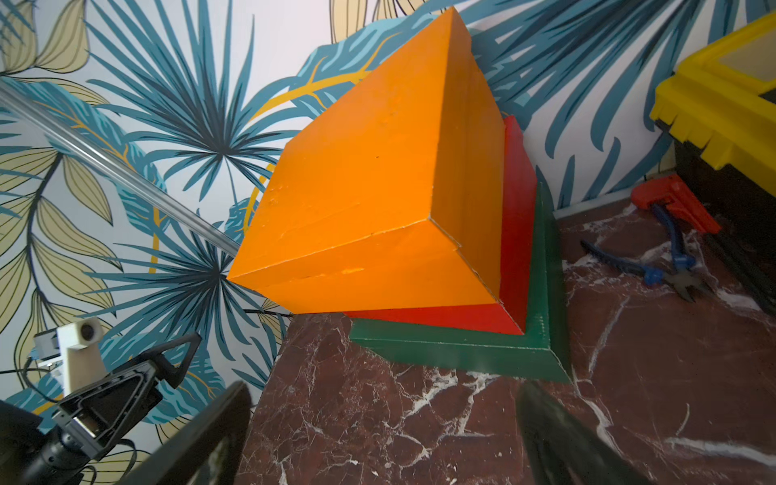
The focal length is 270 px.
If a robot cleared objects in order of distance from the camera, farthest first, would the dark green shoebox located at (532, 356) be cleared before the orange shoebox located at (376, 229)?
Yes.
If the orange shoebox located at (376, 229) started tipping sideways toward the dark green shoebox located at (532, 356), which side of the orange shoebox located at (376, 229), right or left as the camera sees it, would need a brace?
Right.
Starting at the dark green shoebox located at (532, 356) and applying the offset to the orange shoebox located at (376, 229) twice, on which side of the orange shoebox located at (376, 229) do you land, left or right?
Left.
